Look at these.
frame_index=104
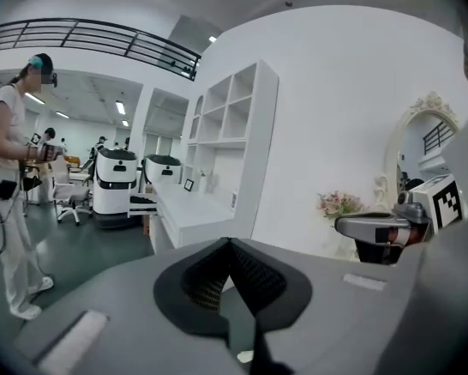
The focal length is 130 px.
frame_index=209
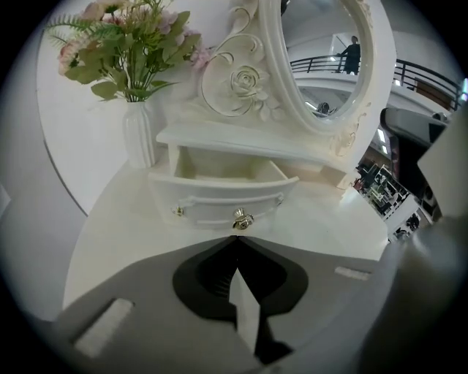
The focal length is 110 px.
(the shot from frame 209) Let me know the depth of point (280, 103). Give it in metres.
Its depth is about 0.22m.
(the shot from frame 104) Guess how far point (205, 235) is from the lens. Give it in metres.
Maybe 0.69m.
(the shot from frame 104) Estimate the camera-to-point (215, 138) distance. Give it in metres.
Around 1.33m.
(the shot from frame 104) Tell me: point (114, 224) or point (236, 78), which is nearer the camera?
point (236, 78)
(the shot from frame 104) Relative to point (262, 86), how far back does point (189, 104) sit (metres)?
About 1.40m further away.
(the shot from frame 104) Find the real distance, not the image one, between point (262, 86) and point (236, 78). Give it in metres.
I'd say 0.31m.
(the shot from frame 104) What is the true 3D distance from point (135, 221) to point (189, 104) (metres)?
Around 2.25m.
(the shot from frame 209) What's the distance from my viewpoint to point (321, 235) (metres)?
About 0.16m.
